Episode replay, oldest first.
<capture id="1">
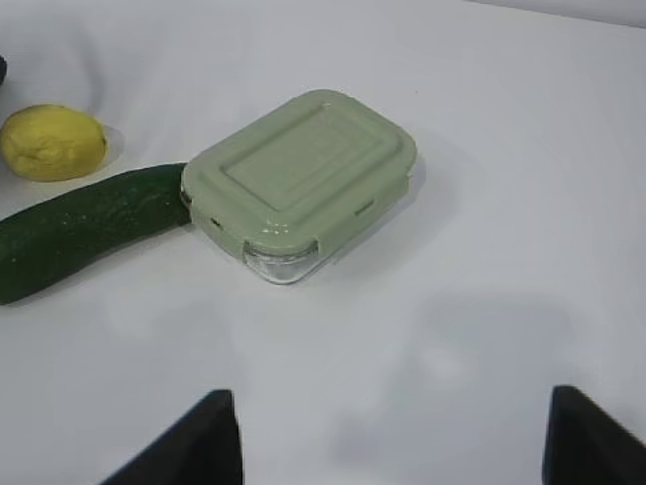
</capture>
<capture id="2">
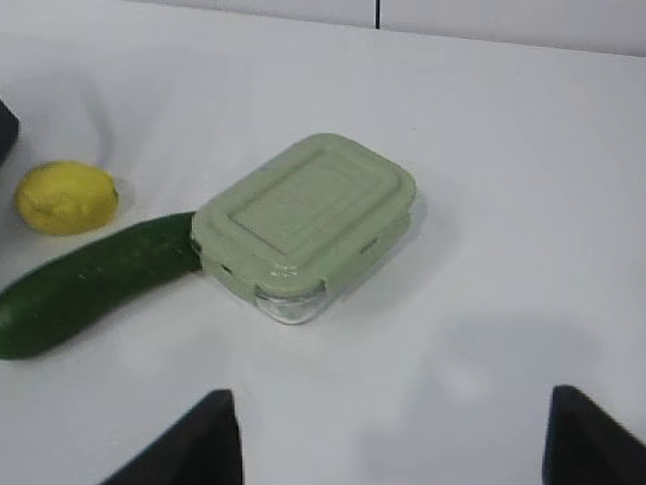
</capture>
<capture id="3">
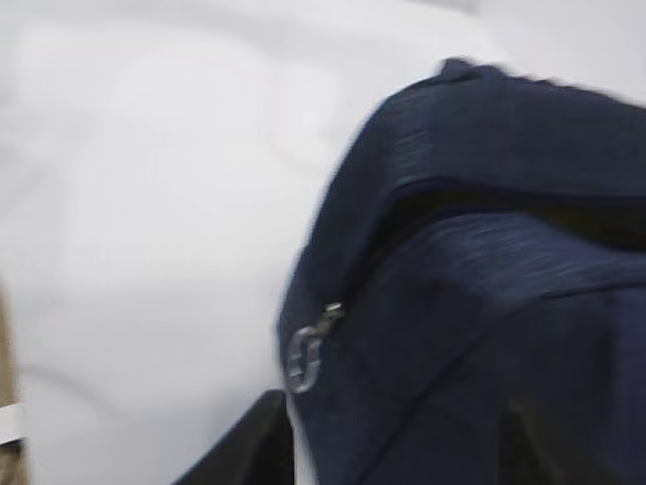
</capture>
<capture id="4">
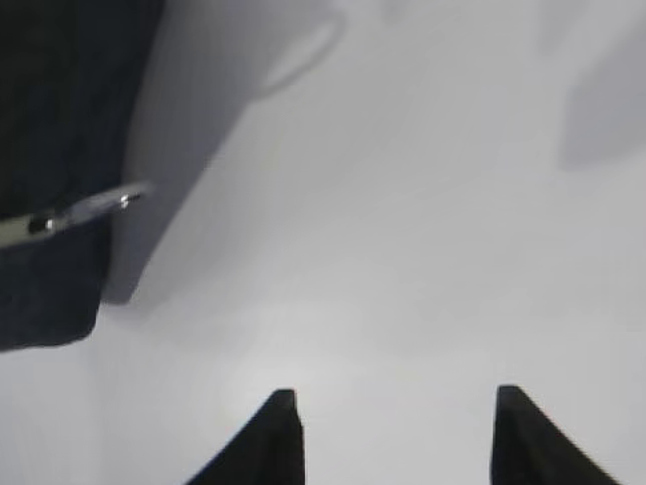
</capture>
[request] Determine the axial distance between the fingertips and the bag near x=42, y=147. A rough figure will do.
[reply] About 7 centimetres, forward only.
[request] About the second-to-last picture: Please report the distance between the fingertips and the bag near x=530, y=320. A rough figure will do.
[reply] The gap is 10 centimetres.
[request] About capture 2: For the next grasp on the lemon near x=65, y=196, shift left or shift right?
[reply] Confirmed: left.
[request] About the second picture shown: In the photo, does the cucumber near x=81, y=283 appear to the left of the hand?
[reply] yes
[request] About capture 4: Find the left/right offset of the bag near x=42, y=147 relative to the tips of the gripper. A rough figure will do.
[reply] It's 9 centimetres left.
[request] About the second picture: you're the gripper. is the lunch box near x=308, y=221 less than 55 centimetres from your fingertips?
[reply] yes
